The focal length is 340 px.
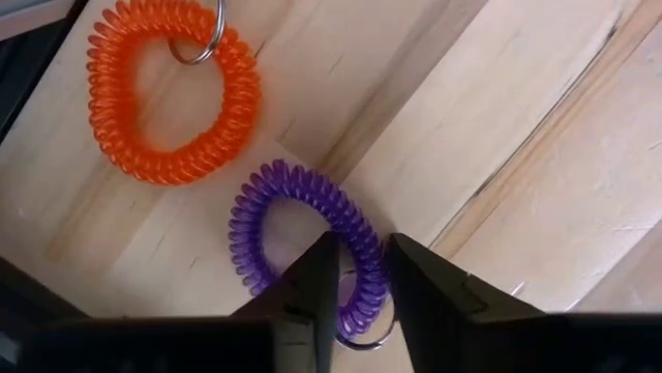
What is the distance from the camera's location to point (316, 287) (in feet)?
0.226

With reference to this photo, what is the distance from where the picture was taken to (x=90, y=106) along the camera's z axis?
9.5cm

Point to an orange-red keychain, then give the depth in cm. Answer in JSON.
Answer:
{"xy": [170, 93], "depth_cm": 9.6}

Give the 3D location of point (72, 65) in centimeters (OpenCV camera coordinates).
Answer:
(-7.5, -3.5, 9.6)

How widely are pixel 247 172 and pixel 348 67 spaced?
0.042 meters

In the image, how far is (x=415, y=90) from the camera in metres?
0.096

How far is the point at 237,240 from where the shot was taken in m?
0.099

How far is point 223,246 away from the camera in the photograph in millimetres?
102

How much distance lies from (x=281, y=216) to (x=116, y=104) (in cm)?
5.7

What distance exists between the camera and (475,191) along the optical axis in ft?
0.332

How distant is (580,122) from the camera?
0.098m

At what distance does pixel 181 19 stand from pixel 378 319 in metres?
0.104

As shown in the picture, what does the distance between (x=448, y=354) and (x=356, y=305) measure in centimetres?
3.7

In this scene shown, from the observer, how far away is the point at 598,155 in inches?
3.91

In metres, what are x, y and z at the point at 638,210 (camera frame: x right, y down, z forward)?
(0.092, 0.007, 0.101)

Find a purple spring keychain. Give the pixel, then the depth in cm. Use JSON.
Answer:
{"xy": [300, 233], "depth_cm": 10.1}
